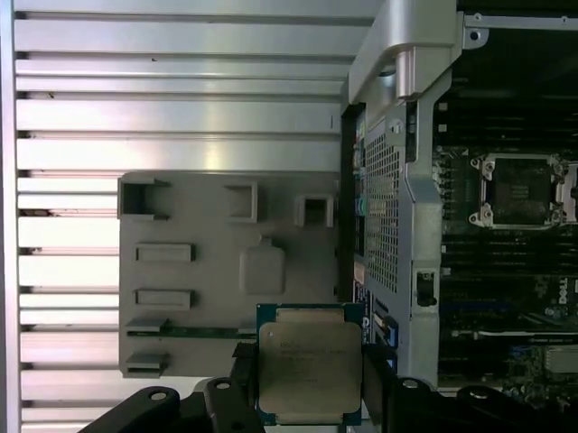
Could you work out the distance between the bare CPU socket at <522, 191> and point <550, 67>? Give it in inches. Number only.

4.9

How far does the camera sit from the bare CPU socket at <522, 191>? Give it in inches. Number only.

13.9

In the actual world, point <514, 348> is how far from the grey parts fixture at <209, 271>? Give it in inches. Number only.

12.5

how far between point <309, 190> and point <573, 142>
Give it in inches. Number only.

10.6

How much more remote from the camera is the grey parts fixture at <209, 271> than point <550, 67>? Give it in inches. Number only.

3.6

